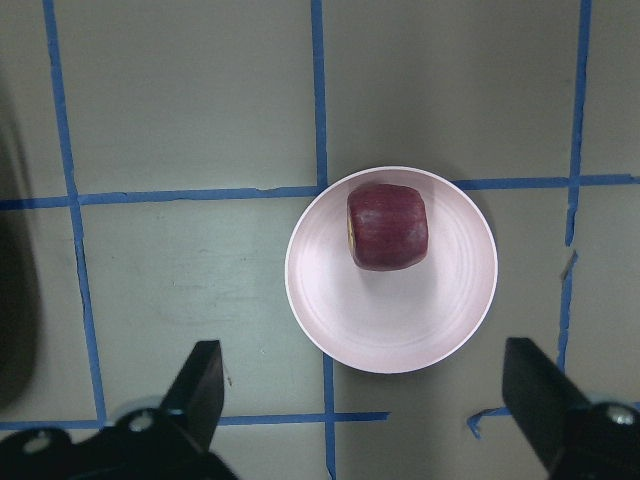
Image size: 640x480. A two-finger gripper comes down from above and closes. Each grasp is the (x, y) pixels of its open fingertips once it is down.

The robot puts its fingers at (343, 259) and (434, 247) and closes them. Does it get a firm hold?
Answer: Yes

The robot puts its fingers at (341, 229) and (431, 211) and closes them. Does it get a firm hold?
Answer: Yes

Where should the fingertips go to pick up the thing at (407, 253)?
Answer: [[338, 230], [435, 222]]

